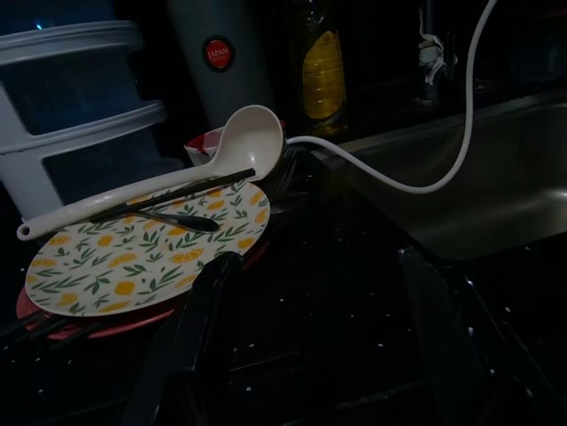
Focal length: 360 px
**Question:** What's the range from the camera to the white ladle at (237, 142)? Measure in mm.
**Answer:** 375 mm

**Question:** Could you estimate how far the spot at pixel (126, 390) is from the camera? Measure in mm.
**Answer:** 203 mm

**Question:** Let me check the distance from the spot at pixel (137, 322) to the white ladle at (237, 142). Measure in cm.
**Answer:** 21.0 cm

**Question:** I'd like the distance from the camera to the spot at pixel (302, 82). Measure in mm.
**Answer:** 625 mm

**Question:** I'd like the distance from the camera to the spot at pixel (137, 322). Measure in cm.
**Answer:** 22.5 cm

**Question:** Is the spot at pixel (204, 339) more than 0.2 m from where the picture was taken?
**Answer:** No

